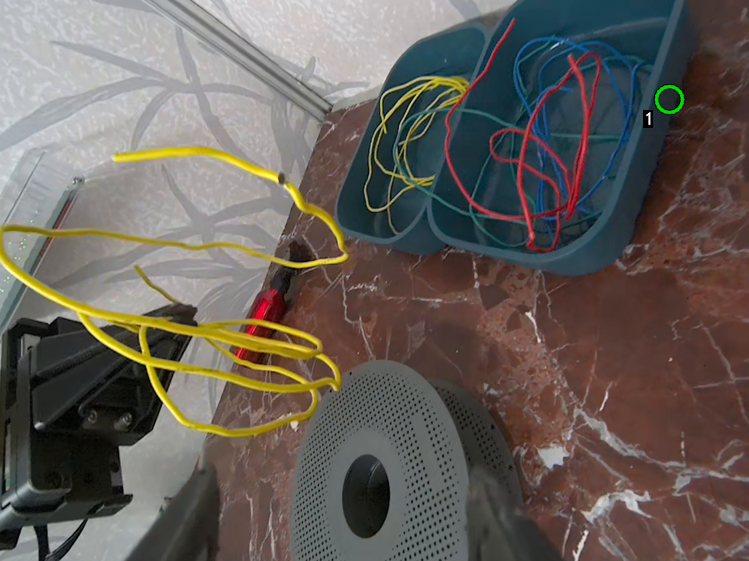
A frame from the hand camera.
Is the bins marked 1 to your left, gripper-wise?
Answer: Nope.
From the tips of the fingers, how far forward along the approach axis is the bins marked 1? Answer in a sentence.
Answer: For the fingertips to be even with the bins marked 1, the arm must advance 10.2 inches.
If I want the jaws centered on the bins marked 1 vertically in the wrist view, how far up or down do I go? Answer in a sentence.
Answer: The up/down offset of the bins marked 1 from the tool axis, in the gripper's own frame, is 1.1 inches up.
